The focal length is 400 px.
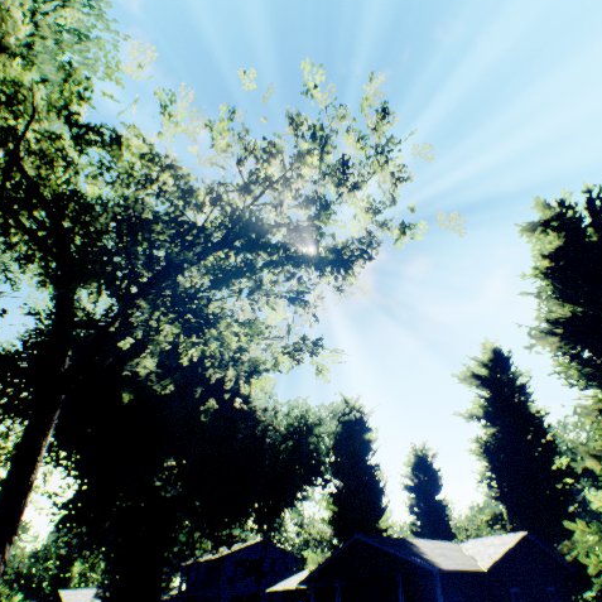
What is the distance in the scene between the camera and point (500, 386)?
3633 centimetres

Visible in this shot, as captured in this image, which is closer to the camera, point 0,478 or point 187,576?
point 0,478

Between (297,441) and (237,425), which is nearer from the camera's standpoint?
(237,425)

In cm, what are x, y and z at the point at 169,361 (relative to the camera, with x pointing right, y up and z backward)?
(-234, -112, -752)

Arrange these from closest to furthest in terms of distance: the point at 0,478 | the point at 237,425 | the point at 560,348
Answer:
the point at 560,348 → the point at 237,425 → the point at 0,478

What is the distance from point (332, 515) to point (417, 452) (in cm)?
1415

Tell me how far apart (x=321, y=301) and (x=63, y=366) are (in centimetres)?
978

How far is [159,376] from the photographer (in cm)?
3630

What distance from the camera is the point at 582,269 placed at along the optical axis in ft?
40.9

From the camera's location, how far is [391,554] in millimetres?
21655

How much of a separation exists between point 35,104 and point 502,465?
123ft

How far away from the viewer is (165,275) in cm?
952

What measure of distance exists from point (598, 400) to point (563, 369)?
392 centimetres

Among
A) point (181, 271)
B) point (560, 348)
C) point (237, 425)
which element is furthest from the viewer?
point (237, 425)

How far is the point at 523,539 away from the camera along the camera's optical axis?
83.6 feet

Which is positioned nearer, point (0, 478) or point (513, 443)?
point (513, 443)

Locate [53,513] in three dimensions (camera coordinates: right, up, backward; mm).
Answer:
(-22796, -19835, -38761)

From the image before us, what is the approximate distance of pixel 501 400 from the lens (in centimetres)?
3565

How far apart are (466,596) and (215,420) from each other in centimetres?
2051

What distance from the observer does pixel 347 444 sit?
1424 inches

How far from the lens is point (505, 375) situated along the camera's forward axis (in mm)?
39369

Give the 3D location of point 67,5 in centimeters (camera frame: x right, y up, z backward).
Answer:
(-932, 1187, -1808)

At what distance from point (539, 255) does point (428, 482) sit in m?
33.4
